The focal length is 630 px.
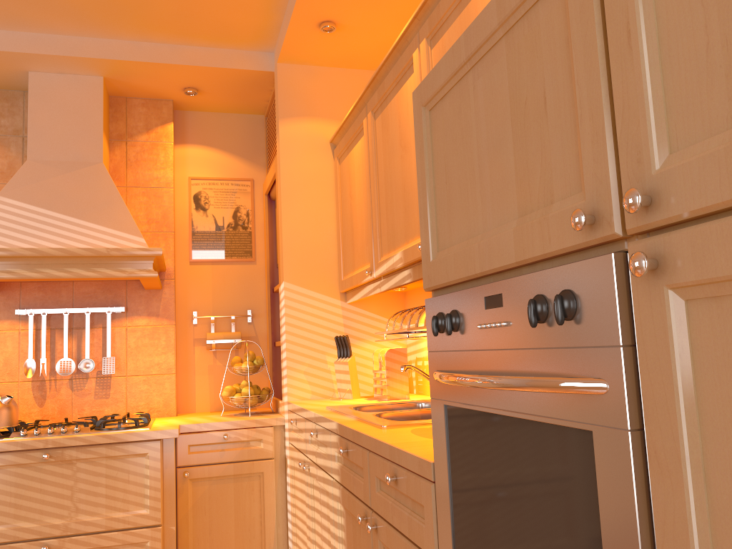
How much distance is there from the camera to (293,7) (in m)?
2.65

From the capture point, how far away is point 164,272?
3.38 metres

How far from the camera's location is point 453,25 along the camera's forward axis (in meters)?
1.76

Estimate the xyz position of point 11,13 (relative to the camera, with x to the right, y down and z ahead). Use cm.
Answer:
(-154, -114, 276)

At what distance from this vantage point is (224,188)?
368 cm

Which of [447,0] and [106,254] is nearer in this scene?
[447,0]

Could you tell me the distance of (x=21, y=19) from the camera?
9.22ft

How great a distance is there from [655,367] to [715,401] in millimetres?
67

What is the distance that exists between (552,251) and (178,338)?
301cm

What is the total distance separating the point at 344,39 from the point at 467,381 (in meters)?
2.34

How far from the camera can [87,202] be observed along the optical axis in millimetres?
2971

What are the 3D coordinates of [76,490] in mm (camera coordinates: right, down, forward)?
(-1194, 891, 2611)

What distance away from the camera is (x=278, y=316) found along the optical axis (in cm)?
367

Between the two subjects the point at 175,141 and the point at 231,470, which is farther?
the point at 175,141

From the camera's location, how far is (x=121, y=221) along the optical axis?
9.69ft

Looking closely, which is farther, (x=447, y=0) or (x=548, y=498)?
(x=447, y=0)

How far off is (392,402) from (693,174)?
201 centimetres

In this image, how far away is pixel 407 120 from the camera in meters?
2.14

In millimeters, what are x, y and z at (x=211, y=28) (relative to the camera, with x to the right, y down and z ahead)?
(-720, -1151, 2962)

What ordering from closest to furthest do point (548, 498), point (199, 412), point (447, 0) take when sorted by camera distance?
point (548, 498) < point (447, 0) < point (199, 412)

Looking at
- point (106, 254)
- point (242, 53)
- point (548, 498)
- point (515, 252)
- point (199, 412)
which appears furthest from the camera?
point (199, 412)

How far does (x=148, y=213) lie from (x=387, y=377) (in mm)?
1628

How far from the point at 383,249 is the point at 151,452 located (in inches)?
52.3
